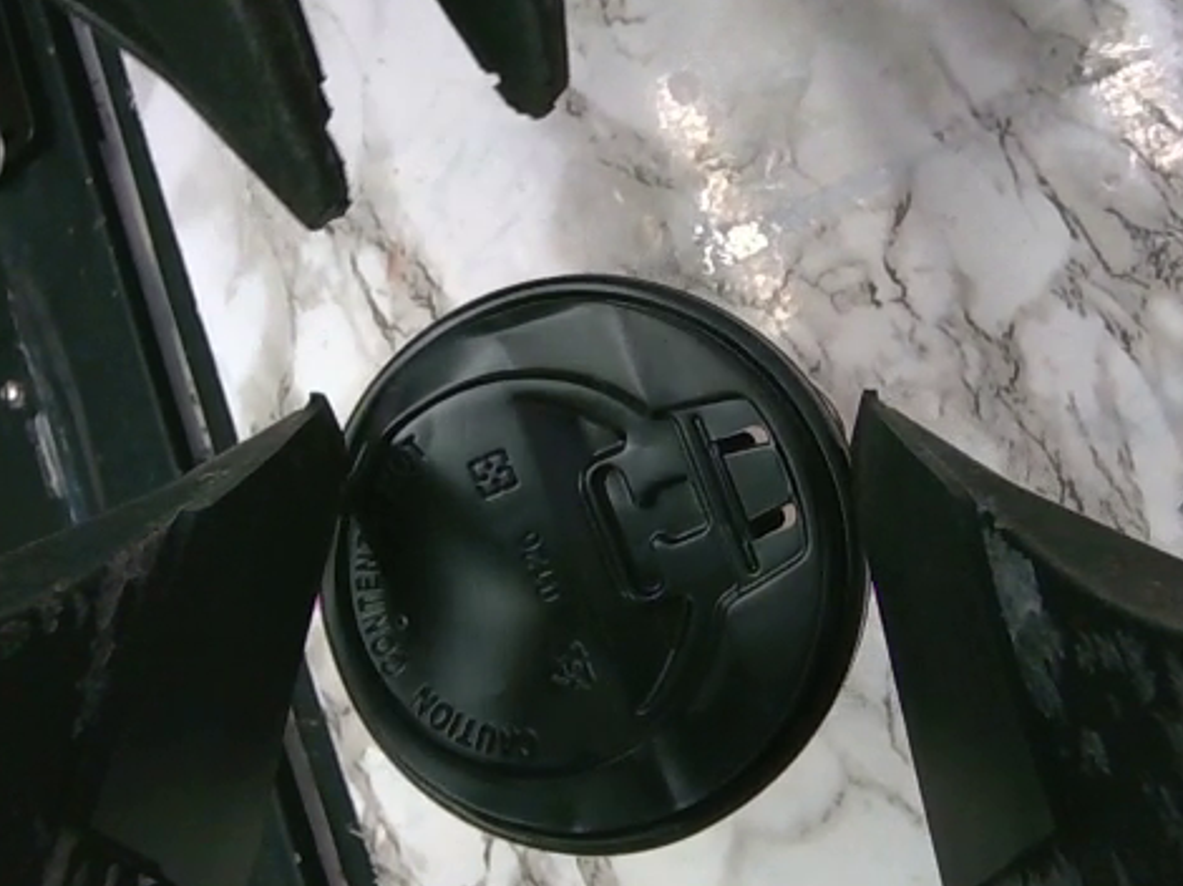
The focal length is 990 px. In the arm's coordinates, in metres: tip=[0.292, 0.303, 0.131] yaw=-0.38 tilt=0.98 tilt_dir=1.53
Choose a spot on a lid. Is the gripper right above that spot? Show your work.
Lid: at (595, 590)
Going straight down, the gripper lands at: (593, 435)
Error right in the picture: about 0.002 m
Error up in the picture: about -0.022 m
Picture right, in the arm's axes = (cos(yaw), sin(yaw)) = (cos(-0.38), sin(-0.38)) = (0.929, -0.371)
Picture up, in the arm's axes = (-sin(yaw), cos(yaw)) = (0.371, 0.929)
Move = error right * picture right + error up * picture up = 0.002 * (0.929, -0.371) + (-0.022) * (0.371, 0.929) = (-0.006, -0.021) m
Target = tip + move = (0.292, 0.303) + (-0.006, -0.021) = (0.286, 0.282) m
Distance to move = sqrt((-0.006)^2 + (-0.021)^2) = 0.022 m
Lined up (within 0.02 m)? 0.022 >= 0.02, so no
